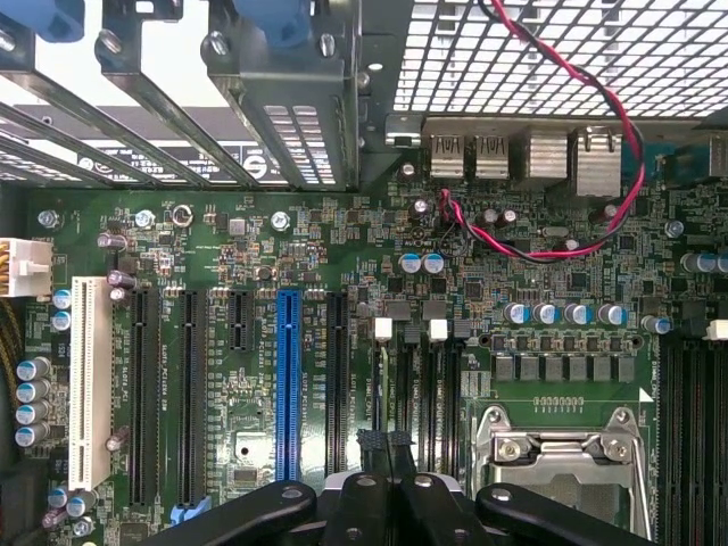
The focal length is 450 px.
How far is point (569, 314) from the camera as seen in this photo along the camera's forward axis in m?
0.191

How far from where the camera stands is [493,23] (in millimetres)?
101

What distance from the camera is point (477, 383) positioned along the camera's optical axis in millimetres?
194

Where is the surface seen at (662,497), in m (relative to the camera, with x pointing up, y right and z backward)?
(-0.096, 0.131, -0.193)

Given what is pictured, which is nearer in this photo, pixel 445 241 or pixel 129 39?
pixel 129 39

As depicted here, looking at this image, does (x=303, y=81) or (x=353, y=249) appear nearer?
(x=303, y=81)

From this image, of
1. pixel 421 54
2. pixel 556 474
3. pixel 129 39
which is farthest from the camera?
pixel 556 474

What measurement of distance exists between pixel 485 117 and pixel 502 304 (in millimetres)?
79

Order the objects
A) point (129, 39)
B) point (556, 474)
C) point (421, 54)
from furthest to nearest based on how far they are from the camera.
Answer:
point (556, 474) → point (421, 54) → point (129, 39)

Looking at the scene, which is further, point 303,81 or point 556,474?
point 556,474

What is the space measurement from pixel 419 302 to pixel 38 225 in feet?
0.556

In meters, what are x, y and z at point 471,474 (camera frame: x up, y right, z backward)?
(-0.085, 0.047, -0.193)

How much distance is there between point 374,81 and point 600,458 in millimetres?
177

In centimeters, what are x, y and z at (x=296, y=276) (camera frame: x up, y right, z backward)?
(0.1, -2.9, -19.4)

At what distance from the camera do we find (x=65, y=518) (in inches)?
7.52

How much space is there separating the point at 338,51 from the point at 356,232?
0.112 meters

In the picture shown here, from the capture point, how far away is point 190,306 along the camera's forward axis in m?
0.189

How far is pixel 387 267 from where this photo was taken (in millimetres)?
195

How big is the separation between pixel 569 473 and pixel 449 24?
6.99 inches

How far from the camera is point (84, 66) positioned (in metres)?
0.089

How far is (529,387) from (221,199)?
15.7 cm

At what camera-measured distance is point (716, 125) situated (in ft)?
0.537

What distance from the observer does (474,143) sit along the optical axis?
0.179 m
